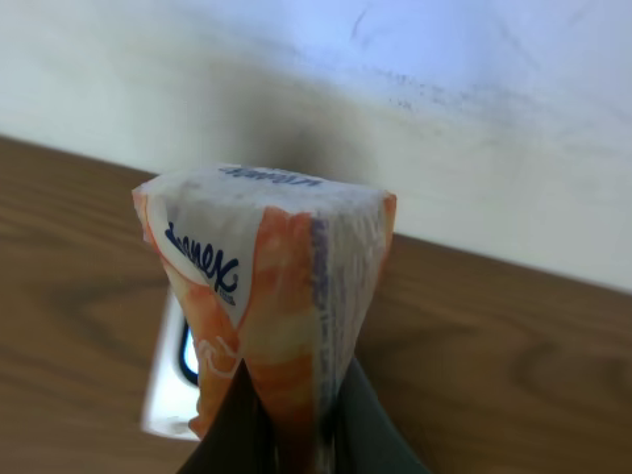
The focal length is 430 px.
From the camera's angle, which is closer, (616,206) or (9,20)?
(9,20)

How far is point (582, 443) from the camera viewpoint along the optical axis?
34.5 cm

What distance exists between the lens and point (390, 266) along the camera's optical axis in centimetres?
35.2

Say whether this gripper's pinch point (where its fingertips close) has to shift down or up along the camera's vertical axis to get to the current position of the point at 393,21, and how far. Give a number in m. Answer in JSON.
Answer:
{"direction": "up", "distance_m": 0.128}

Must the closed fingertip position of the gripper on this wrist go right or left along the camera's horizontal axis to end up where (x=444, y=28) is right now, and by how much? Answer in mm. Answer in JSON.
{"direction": "right", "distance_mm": 62}

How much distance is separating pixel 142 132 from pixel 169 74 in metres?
0.056

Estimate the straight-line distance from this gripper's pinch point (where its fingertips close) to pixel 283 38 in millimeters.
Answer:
164

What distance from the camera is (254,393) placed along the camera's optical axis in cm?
7.2

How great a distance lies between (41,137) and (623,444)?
49.7 cm

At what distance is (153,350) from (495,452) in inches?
9.95

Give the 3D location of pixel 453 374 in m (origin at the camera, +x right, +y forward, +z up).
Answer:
(0.104, 0.331, -0.104)

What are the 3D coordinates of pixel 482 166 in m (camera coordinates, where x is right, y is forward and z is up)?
(0.102, 0.269, 0.044)

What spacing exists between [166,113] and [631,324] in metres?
0.449

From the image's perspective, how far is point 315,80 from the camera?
8.57 inches

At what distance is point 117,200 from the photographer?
297mm

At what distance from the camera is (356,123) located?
243mm

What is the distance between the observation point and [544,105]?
22.4 cm

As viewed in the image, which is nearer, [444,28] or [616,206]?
[444,28]

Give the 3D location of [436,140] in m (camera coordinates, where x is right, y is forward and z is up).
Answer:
(0.069, 0.251, 0.056)

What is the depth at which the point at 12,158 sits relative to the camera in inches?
11.16

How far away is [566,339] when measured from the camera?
0.384m

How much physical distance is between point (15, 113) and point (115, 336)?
0.152 metres

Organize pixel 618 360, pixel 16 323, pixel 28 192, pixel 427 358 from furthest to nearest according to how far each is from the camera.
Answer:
1. pixel 618 360
2. pixel 427 358
3. pixel 28 192
4. pixel 16 323

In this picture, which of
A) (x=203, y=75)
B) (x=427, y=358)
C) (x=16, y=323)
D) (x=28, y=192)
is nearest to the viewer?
(x=203, y=75)

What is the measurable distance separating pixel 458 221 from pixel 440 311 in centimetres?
7.5

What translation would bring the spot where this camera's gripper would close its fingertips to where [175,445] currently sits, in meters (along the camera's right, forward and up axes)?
(-0.077, 0.153, -0.089)

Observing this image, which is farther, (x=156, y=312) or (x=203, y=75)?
(x=156, y=312)
